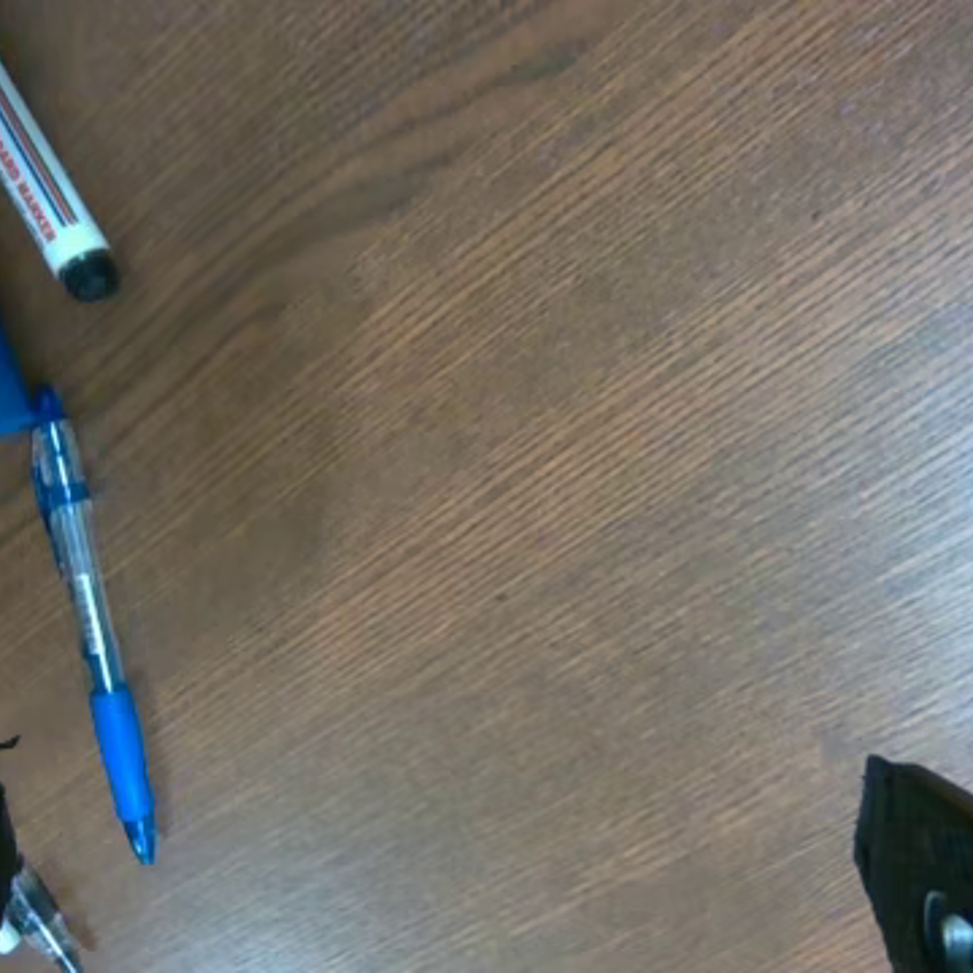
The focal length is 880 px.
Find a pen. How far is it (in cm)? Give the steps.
Location: (58, 474)
Edge pixels: (40, 397), (145, 863)
Size in pixels = √((145 - 40)² + (863 - 397)²) = 478 px
Physical size ≈ 14.1 cm
Distance = focal length × physical size / size in pixels = 880 × 14.1 / 478 = 26.0 cm
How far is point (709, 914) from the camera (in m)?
0.238
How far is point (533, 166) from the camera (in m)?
0.213
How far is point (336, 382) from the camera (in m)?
0.232
